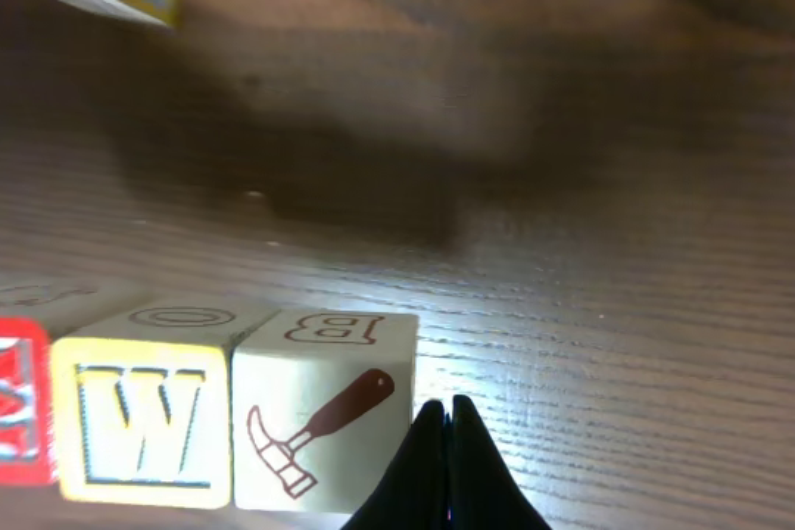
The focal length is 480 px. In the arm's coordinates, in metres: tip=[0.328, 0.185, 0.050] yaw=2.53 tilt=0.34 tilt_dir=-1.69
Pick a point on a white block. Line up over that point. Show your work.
White block: at (321, 420)
Going straight down, the gripper lands at: (465, 347)
Error right in the picture ~ -0.018 m
Error up in the picture ~ 0.010 m (measured parallel to the ground, though from here the point appears below the landing spot)
Picture right, in the arm's axes = (cos(yaw), sin(yaw)) = (cos(2.53), sin(2.53)) = (-0.819, 0.574)
Picture up, in the arm's axes = (-sin(yaw), cos(yaw)) = (-0.574, -0.819)
Move = error right * picture right + error up * picture up = -0.018 * (-0.819, 0.574) + 0.010 * (-0.574, -0.819) = (0.009, -0.019) m
Target = tip + move = (0.328, 0.185) + (0.009, -0.019) = (0.337, 0.166) m
Distance to move = sqrt(0.009**2 + (-0.019)**2) = 0.021 m
Already lined up (within 0.02 m)? 0.021 >= 0.02, so no
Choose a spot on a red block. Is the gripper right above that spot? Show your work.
Red block: at (3, 405)
Going straight down, the gripper lands at: (465, 347)
Error right in the picture ~ -0.076 m
Error up in the picture ~ 0.010 m (measured parallel to the ground, though from here the point appears below the landing spot)
Picture right, in the arm's axes = (cos(yaw), sin(yaw)) = (cos(2.53), sin(2.53)) = (-0.819, 0.574)
Picture up, in the arm's axes = (-sin(yaw), cos(yaw)) = (-0.574, -0.819)
Move = error right * picture right + error up * picture up = -0.076 * (-0.819, 0.574) + 0.010 * (-0.574, -0.819) = (0.057, -0.052) m
Target = tip + move = (0.328, 0.185) + (0.057, -0.052) = (0.385, 0.133) m
Distance to move = sqrt(0.057**2 + (-0.052)**2) = 0.077 m
Lined up (within 0.02 m)? 0.077 >= 0.02, so no
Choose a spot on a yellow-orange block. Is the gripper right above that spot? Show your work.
Yellow-orange block: at (143, 420)
Going straight down, the gripper lands at: (465, 347)
Error right in the picture ~ -0.049 m
Error up in the picture ~ 0.009 m (measured parallel to the ground, though from here the point appears below the landing spot)
Picture right, in the arm's axes = (cos(yaw), sin(yaw)) = (cos(2.53), sin(2.53)) = (-0.819, 0.574)
Picture up, in the arm's axes = (-sin(yaw), cos(yaw)) = (-0.574, -0.819)
Move = error right * picture right + error up * picture up = -0.049 * (-0.819, 0.574) + 0.009 * (-0.574, -0.819) = (0.035, -0.035) m
Target = tip + move = (0.328, 0.185) + (0.035, -0.035) = (0.363, 0.150) m
Distance to move = sqrt(0.035**2 + (-0.035)**2) = 0.049 m
Lined up (within 0.02 m)? 0.049 >= 0.02, so no
